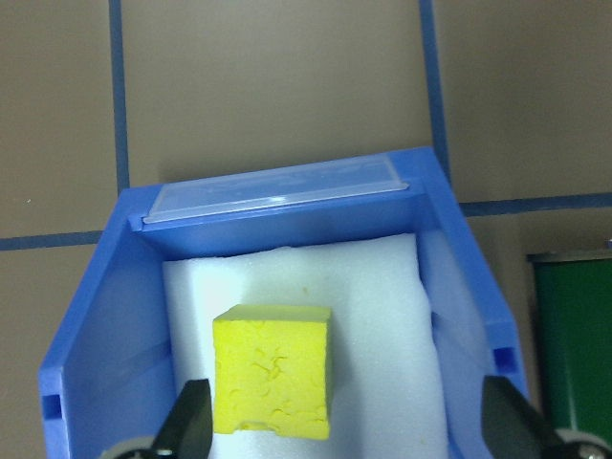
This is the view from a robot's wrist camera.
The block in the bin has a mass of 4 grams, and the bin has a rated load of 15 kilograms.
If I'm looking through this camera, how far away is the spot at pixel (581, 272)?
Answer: The image puts the spot at pixel (581, 272) at a depth of 238 mm.
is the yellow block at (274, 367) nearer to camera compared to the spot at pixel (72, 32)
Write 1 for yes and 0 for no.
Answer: 1
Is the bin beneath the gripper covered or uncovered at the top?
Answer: The bin is uncovered, leaving its interior visible from above.
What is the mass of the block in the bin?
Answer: 4 grams
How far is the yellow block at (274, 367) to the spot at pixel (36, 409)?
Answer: The segment joining the yellow block at (274, 367) and the spot at pixel (36, 409) has a length of 229 mm.
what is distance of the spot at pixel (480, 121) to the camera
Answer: The spot at pixel (480, 121) appears at a camera distance of 314 mm.
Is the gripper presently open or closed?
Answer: The gripper is open, with its two fingers spread apart.
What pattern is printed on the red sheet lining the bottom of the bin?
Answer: The lining is white, not red, and appears plain.
